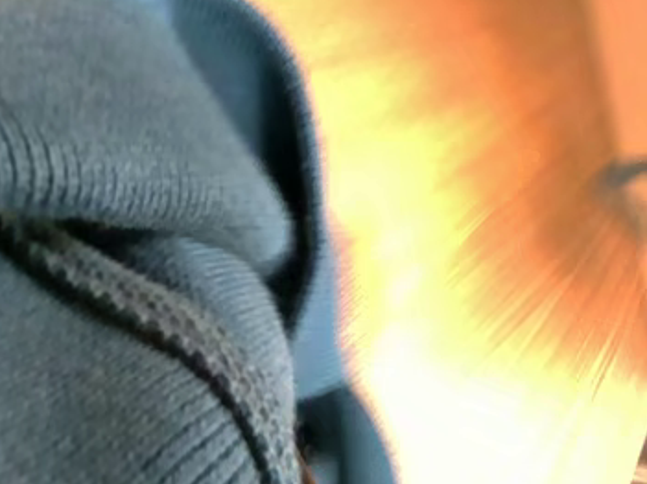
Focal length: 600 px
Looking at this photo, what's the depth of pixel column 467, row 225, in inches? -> 18.7 in, roughly.
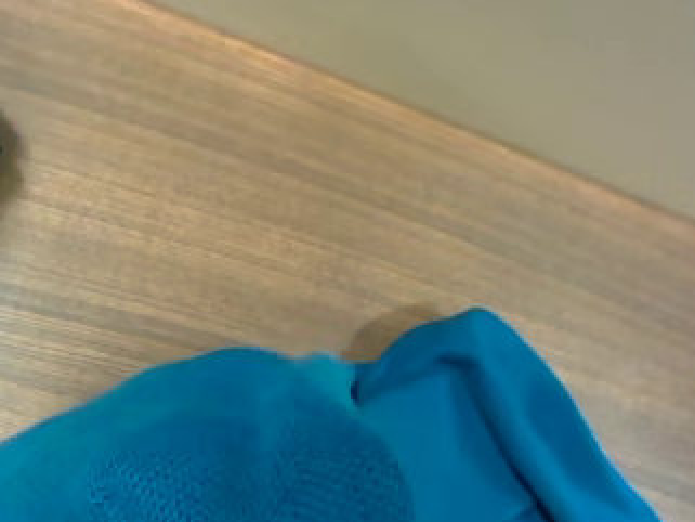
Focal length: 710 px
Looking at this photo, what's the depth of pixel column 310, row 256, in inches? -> 18.5 in, roughly.
